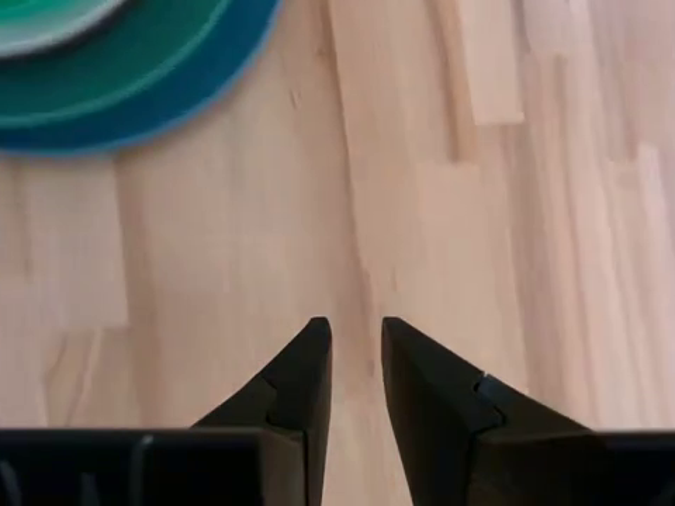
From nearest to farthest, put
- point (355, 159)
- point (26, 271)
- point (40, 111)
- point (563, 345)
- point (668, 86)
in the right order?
point (40, 111) < point (26, 271) < point (355, 159) < point (563, 345) < point (668, 86)

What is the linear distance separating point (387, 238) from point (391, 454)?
0.441ft

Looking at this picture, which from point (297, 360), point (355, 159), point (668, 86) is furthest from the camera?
point (668, 86)

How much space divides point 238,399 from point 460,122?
0.287m

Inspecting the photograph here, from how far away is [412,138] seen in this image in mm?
301

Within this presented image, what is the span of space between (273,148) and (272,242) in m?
0.057

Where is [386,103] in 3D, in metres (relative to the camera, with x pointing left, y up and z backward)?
(-0.031, 0.097, -0.297)

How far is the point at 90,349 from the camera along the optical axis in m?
0.237

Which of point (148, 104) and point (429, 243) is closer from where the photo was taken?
point (148, 104)

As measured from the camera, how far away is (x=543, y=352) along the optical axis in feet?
1.043

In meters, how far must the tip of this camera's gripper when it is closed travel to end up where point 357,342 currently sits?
0.174

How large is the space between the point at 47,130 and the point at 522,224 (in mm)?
294

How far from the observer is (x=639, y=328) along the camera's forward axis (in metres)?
0.343

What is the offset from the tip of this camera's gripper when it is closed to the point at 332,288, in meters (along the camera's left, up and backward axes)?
(0.010, -0.003, -0.168)

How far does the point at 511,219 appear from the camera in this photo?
31.8cm

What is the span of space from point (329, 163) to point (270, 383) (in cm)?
22.6

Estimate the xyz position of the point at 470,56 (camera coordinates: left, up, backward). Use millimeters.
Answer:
(-92, 136, -318)

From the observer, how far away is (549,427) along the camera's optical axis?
61mm

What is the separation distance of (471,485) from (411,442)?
26mm

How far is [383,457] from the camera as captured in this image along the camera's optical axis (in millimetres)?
280

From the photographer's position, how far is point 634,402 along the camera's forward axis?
337 mm

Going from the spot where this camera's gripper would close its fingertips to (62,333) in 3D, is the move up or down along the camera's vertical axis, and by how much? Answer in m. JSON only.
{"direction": "down", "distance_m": 0.024}

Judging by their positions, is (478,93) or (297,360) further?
(478,93)

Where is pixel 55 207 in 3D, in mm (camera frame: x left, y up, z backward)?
(152, 25, -238)

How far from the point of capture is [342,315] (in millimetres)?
278

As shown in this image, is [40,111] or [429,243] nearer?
[40,111]

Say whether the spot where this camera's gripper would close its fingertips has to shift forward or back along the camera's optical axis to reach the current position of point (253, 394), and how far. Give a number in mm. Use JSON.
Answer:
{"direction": "back", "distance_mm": 43}
